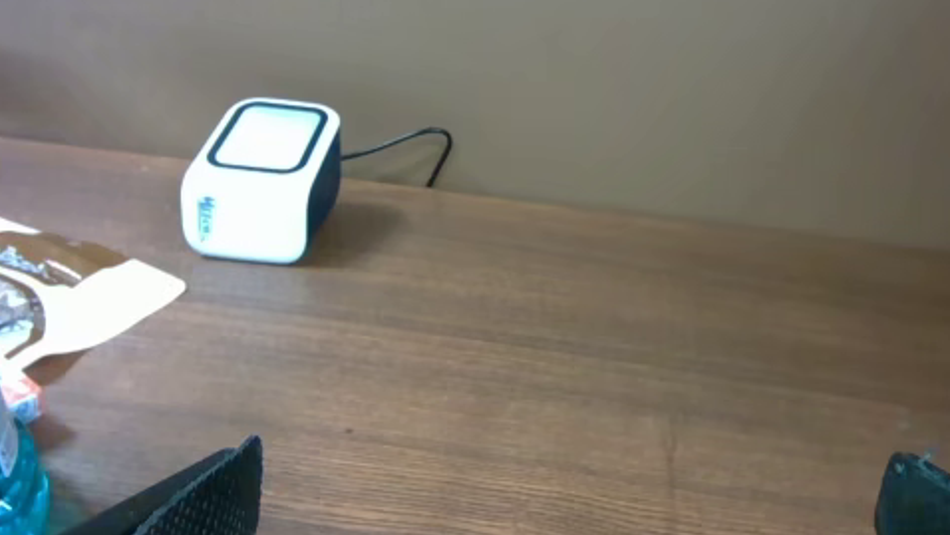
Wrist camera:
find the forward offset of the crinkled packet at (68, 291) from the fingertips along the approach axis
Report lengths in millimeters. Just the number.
269
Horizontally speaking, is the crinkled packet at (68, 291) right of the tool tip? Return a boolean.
False
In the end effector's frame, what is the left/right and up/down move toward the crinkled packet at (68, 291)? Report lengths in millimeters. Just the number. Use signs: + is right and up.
(-307, -115)
